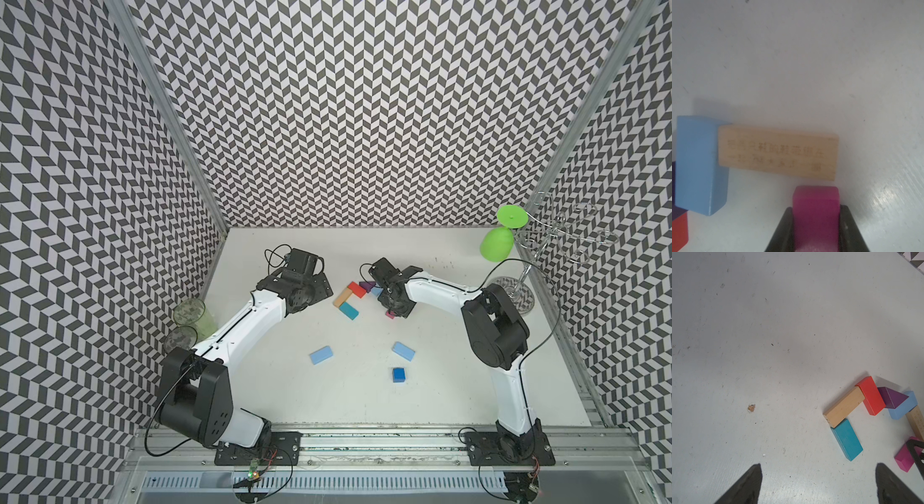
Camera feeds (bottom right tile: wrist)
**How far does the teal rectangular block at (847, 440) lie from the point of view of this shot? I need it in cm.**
approximately 23.2 cm

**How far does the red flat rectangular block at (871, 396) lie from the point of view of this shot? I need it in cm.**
approximately 24.9 cm

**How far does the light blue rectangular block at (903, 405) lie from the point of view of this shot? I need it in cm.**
approximately 27.1 cm

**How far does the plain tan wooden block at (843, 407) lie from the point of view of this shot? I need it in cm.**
approximately 23.3 cm

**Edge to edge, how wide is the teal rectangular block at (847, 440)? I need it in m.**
approximately 0.032 m

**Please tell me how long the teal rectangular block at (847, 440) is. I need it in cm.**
approximately 6.0 cm

